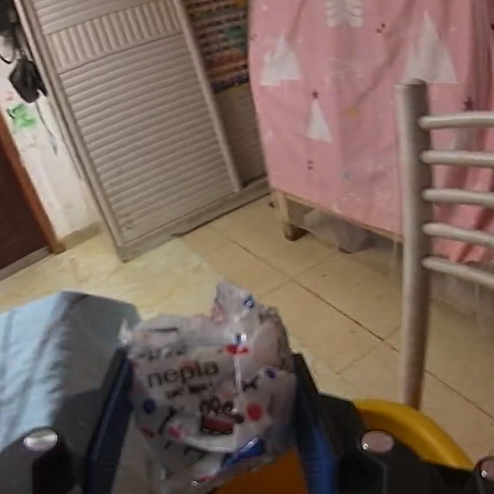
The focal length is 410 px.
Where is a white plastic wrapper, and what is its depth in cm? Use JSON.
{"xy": [214, 381], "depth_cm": 10.1}
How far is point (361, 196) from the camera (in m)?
1.261
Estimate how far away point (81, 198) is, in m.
2.544
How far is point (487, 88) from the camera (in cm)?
74.8
